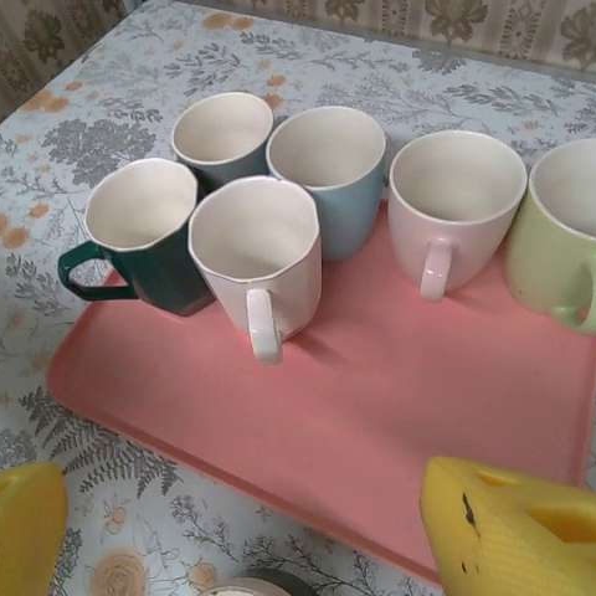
If the image were rotated 180 degrees, which side of the pink mug @ (455, 180) would the glossy white faceted ceramic mug @ (253, 230) be on, right or left?
right
Which side of the light green mug @ (569, 253) would I tap, right or left as seen in the image, to move it farther from the glossy white faceted ceramic mug @ (253, 230)?
left
With the camera held level facing south, which way from centre lies the light green mug @ (569, 253), east or west?
west
Is the pixel column number of the pink tray @ (395, 379) lower than that of the image's centre column?
no
